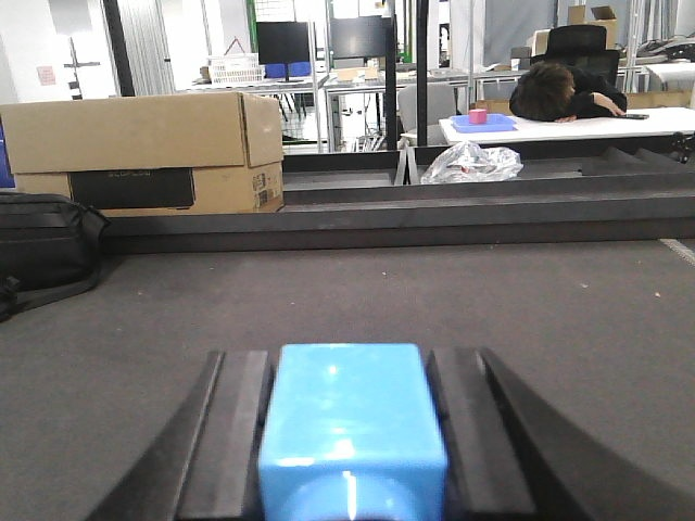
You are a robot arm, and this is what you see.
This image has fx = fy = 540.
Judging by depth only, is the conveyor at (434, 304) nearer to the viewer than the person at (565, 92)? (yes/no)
yes
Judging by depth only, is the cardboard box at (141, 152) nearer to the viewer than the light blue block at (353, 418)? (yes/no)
no
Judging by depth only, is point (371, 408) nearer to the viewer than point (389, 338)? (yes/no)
yes
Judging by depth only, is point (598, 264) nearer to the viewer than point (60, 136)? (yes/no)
yes
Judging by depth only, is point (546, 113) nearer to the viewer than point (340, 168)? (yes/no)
no
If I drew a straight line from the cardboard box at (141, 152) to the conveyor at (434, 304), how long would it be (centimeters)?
59.7
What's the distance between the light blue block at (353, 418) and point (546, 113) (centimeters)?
232.7
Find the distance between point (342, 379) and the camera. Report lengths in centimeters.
9.9
